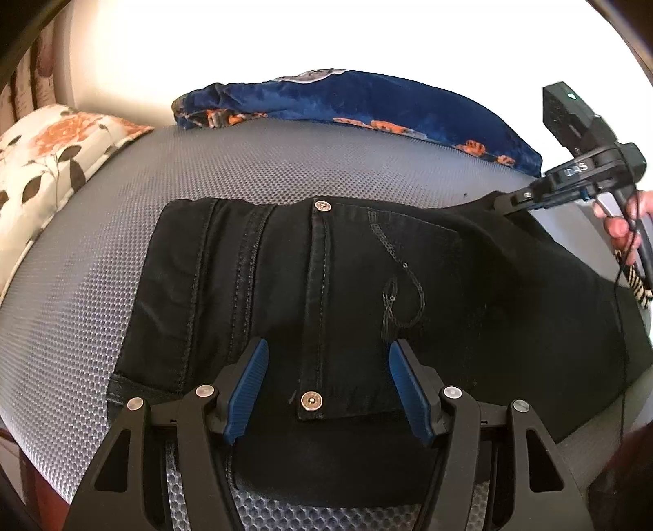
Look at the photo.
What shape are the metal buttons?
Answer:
Round and flat
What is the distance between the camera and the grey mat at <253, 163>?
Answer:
257 millimeters
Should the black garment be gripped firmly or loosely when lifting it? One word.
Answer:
Firmly
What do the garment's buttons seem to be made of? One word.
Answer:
Metal
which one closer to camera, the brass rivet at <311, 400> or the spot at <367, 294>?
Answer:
the brass rivet
